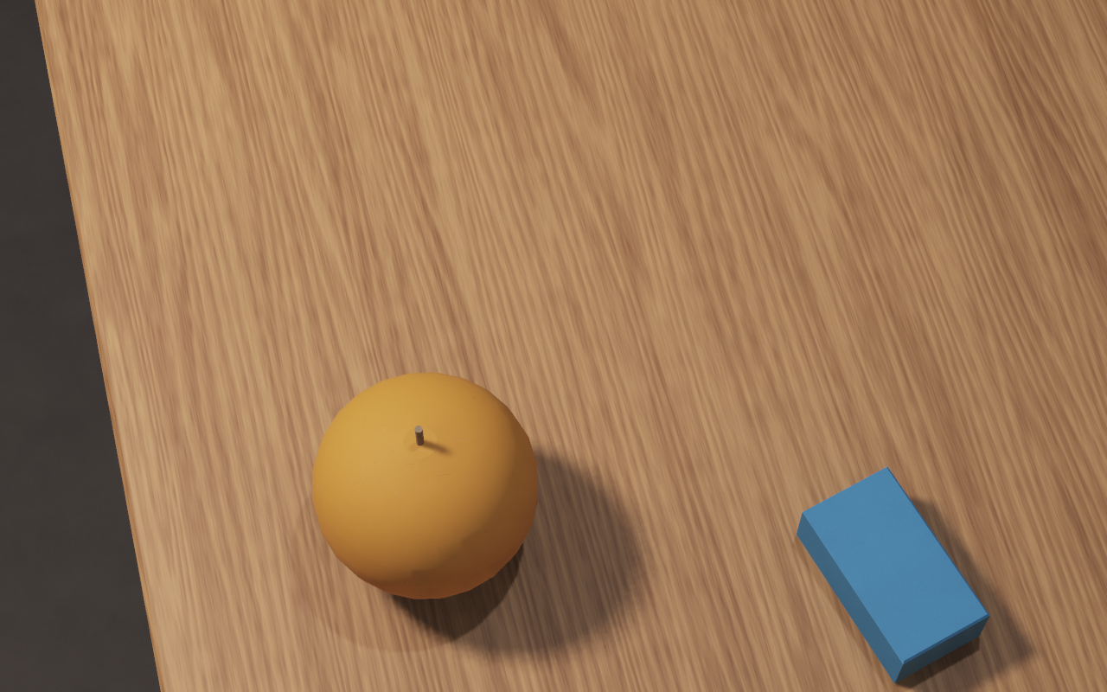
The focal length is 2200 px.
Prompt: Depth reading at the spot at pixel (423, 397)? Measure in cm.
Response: ~71.0 cm

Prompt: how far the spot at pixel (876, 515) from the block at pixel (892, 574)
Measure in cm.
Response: ~2.1 cm

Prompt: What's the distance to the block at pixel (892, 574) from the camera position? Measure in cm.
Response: ~73.0 cm

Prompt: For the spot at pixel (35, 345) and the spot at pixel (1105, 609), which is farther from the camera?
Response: the spot at pixel (35, 345)

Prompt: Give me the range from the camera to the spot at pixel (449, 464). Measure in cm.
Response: ~69.7 cm

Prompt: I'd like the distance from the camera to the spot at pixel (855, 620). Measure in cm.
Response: ~74.2 cm

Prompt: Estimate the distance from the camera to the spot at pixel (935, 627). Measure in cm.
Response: ~72.2 cm

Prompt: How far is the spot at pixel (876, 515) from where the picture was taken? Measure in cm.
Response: ~74.0 cm

